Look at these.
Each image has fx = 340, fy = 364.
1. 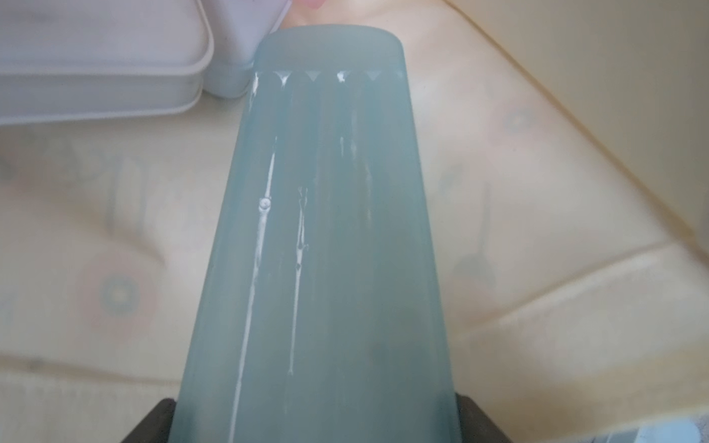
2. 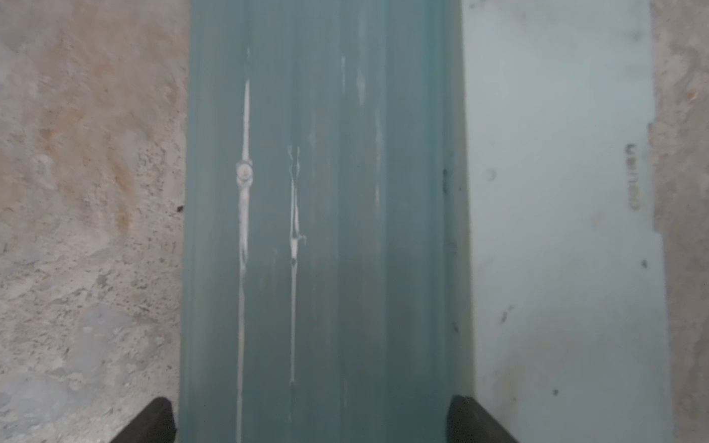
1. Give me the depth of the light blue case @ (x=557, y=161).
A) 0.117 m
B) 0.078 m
A
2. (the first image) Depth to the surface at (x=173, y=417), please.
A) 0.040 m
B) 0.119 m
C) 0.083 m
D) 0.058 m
C
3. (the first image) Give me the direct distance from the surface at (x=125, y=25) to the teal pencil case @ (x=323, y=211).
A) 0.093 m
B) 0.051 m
A
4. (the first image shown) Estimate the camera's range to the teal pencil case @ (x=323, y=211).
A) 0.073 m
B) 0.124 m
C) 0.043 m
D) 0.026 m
B
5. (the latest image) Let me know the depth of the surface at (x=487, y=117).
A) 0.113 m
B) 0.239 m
A
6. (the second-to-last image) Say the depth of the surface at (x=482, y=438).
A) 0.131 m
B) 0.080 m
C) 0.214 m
B
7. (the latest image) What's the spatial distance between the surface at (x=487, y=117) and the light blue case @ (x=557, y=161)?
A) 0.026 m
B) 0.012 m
A
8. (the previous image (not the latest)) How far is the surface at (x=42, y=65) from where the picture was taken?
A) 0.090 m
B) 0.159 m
A
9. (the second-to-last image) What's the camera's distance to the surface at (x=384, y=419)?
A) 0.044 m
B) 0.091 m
B
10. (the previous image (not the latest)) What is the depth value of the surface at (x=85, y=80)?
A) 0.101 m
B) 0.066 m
A
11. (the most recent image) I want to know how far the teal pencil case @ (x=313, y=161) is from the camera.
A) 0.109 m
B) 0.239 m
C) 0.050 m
A
